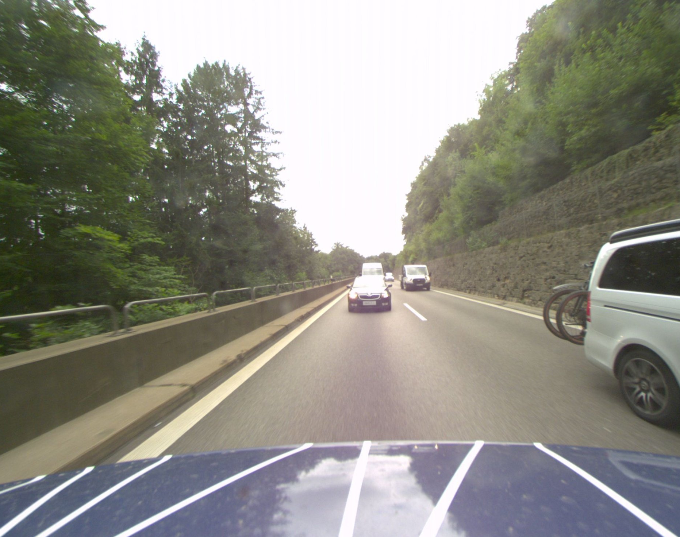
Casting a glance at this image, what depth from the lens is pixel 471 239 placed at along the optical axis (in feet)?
83.7

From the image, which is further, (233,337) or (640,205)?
(640,205)

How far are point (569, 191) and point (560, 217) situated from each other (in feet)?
4.30

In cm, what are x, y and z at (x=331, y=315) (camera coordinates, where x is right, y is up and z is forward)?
(-27, -192, 1357)

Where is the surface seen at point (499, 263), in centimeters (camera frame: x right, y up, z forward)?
(826, 22, 1650)

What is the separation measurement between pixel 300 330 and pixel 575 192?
1244cm

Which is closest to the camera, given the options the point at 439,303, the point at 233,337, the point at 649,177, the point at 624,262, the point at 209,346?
the point at 624,262

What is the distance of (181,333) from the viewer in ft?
18.5

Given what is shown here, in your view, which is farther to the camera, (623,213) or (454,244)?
(454,244)

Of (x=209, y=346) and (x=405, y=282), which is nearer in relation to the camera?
(x=209, y=346)

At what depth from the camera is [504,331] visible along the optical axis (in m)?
8.34

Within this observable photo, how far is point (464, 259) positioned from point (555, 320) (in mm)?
20084

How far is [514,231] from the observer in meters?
18.0

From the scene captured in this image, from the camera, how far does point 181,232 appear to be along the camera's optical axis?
20.2 m

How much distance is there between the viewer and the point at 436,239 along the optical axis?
1467 inches

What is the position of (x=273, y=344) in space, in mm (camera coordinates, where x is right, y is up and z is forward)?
(-1550, -1815, 8054)

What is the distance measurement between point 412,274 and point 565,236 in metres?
17.9

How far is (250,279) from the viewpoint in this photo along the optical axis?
2354 cm

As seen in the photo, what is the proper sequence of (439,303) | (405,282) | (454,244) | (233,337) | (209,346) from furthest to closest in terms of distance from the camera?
(454,244) > (405,282) > (439,303) > (233,337) > (209,346)

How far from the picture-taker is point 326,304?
17.3m

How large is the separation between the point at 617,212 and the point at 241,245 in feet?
77.4

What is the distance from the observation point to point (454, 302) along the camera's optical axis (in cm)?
1593

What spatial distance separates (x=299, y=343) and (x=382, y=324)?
3.22 metres
